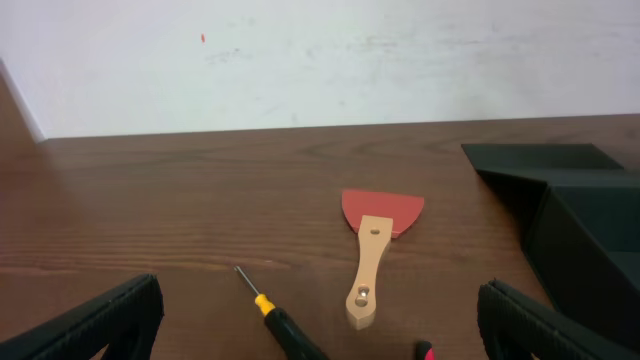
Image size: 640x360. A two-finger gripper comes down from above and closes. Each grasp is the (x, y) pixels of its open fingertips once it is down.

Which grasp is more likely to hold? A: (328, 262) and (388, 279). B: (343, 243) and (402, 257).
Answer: B

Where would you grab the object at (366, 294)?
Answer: [[346, 245], [399, 256]]

